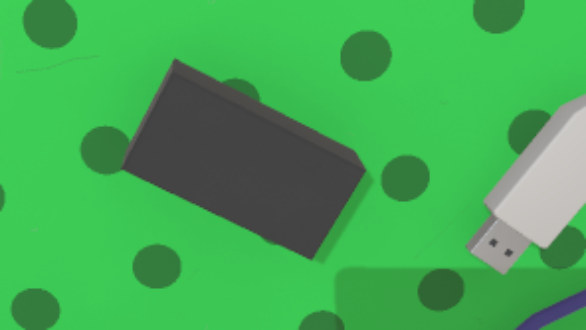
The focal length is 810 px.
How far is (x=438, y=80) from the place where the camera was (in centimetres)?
20.8

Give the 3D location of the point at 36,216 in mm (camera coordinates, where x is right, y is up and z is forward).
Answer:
(-67, -13, 208)

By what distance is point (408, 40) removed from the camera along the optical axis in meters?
0.20

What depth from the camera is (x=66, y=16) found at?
192 mm

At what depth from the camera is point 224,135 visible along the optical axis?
0.620 feet

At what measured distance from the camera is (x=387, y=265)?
0.22m

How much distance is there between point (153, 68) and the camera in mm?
199

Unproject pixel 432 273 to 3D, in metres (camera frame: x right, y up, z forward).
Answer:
(0.038, -0.030, 0.226)

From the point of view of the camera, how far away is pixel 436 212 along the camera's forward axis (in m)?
0.22

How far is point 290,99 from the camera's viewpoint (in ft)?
0.67
